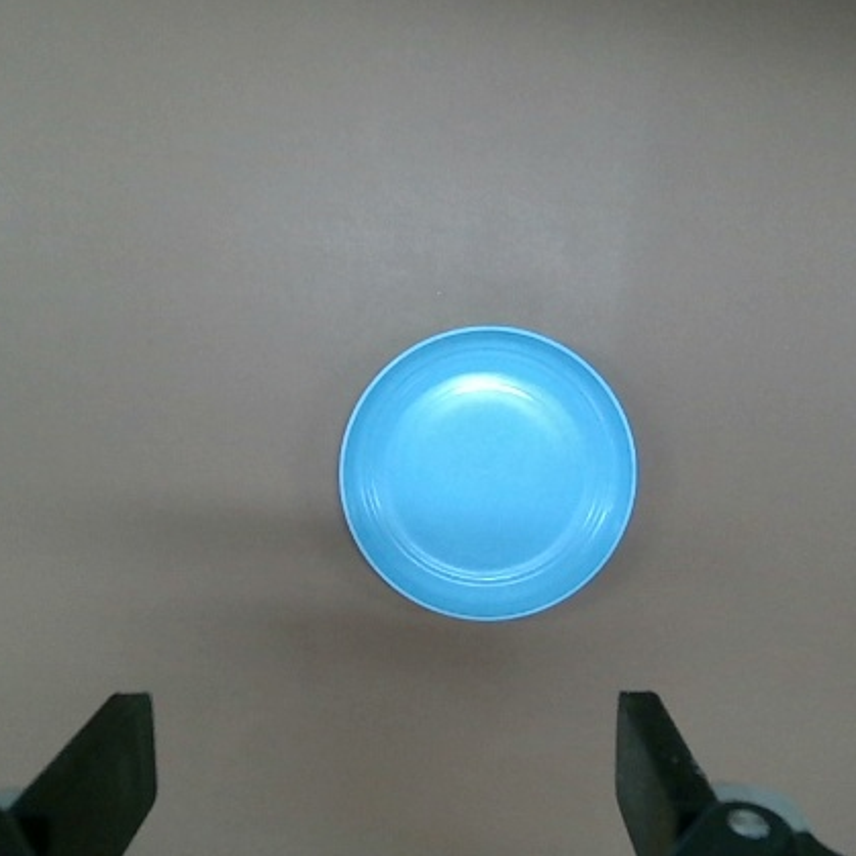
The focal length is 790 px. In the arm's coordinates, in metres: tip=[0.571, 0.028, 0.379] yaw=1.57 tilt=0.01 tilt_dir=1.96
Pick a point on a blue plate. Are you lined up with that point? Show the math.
Blue plate: at (487, 452)
Where the gripper would land: (419, 453)
Error right in the image ~ 0.047 m
Error up in the image ~ 0.000 m
Image right, in the arm's axes = (cos(yaw), sin(yaw)) = (cos(1.57), sin(1.57)) = (0.001, 1.000)
Image up, in the arm's axes = (-sin(yaw), cos(yaw)) = (-1.000, 0.001)
Move = error right * image right + error up * image up = 0.047 * (0.001, 1.000) + 0.000 * (-1.000, 0.001) = (0.000, 0.047) m
Target = tip + move = (0.571, 0.028) + (0.000, 0.047) = (0.571, 0.075) m
Length of the move = sqrt(0.000**2 + 0.047**2) = 0.047 m
Lined up (within 0.02 m)? 0.047 >= 0.02, so no
